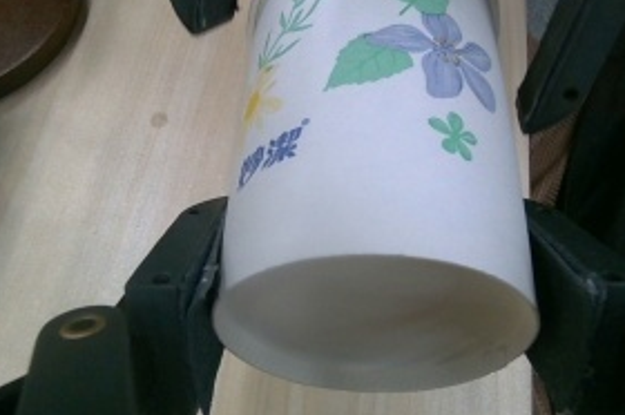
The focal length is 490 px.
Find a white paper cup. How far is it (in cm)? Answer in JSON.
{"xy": [376, 300], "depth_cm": 6.6}
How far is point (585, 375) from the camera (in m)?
0.065
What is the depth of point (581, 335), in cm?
6.4
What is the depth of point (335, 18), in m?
0.078
